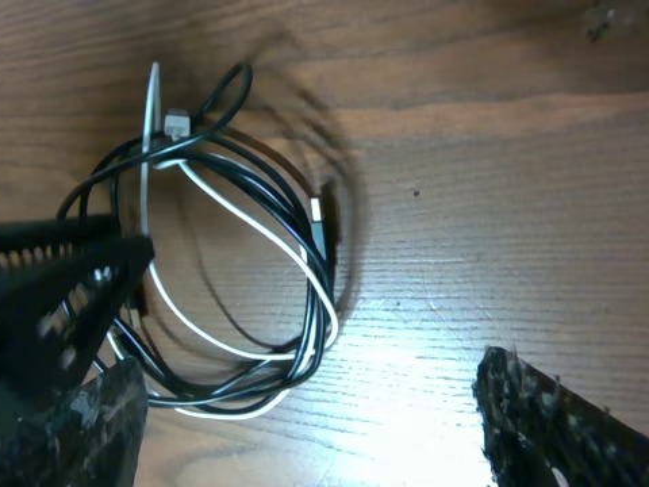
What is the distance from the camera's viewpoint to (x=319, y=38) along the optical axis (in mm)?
224

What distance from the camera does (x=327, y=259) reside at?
0.801 ft

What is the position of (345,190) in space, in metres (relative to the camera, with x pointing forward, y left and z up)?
(0.235, -0.011, 0.028)

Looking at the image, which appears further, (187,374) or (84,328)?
(187,374)

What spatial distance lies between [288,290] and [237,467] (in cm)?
13.6

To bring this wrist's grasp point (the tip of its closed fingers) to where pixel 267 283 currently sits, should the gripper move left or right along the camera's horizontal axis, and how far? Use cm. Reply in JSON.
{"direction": "left", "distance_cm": 2.9}

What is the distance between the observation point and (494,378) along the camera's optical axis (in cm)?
8.7

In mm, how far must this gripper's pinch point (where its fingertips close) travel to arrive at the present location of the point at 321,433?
191

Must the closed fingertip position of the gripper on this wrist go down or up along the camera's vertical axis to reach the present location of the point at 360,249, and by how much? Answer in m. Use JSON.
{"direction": "up", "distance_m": 0.031}

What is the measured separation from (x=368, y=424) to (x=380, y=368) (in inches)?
1.44

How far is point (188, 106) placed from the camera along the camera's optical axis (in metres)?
0.26

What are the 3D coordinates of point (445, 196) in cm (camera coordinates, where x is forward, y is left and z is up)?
(21.9, -5.9, 2.3)

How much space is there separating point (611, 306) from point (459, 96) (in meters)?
0.12

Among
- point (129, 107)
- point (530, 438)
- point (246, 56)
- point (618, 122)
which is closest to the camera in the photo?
point (530, 438)

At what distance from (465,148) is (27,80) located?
11.63 inches

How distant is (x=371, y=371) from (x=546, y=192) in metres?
0.13

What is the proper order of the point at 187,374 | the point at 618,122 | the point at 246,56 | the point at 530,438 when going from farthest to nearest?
the point at 187,374, the point at 246,56, the point at 618,122, the point at 530,438

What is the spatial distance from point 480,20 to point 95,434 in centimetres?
21.4

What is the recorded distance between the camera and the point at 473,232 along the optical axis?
0.714 feet

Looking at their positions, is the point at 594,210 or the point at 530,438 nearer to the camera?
the point at 530,438

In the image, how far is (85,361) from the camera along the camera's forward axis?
0.19 meters

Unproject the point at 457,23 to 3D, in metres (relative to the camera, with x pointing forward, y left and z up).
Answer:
(0.203, -0.061, 0.101)

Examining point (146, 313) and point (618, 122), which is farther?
point (146, 313)

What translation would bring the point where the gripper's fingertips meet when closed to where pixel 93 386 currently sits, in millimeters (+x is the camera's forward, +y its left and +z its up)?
(-17, 37, 8)

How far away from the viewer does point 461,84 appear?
0.21 metres

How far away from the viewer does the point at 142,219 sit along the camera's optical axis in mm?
282

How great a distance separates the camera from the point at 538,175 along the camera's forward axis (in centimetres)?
20.4
